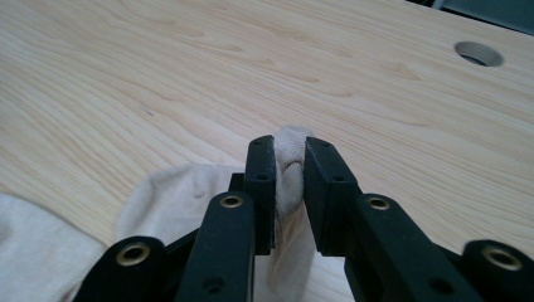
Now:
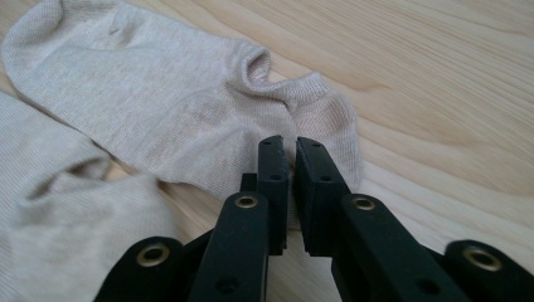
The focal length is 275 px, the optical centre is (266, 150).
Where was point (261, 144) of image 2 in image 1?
on the gripper
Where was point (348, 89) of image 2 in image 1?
hidden
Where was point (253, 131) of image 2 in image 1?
hidden
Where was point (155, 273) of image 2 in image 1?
on the gripper
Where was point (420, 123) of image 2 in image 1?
hidden
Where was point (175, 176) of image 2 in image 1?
hidden
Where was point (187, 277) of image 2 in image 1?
on the gripper
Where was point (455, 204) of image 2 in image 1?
hidden
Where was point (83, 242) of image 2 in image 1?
out of view
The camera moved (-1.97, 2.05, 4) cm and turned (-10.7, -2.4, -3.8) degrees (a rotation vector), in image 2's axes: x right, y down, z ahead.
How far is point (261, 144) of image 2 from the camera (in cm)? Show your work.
In image 1: it moves with the camera, so can't triangulate
Depth ≈ 9.1 cm
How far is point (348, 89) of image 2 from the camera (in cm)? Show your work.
In image 1: hidden, so can't triangulate
Depth ≈ 13.8 cm
